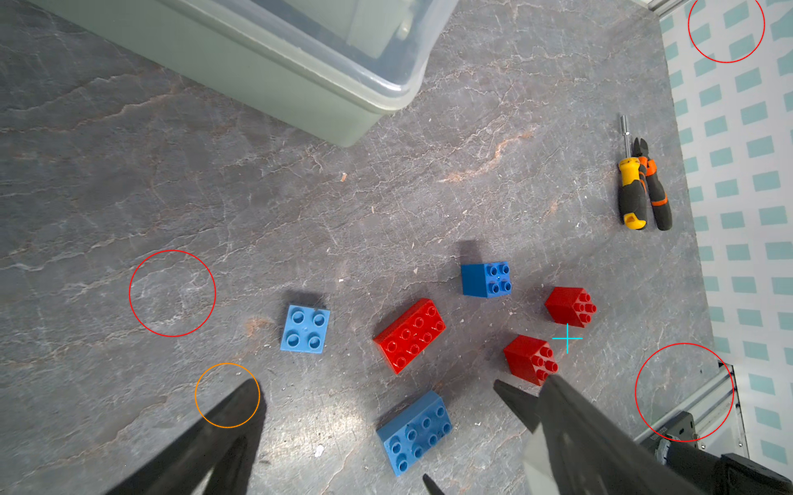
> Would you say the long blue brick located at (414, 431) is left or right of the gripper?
right
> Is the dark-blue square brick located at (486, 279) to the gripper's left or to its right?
right
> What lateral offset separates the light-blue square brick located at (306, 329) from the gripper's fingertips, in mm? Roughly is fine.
left 72 mm
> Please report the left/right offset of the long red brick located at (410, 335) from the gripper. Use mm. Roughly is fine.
right 11 mm
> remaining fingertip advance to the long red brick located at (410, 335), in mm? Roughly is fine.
128 mm
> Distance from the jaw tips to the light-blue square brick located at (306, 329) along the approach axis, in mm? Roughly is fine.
102 mm
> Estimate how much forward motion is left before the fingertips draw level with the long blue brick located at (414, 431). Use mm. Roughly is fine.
84 mm
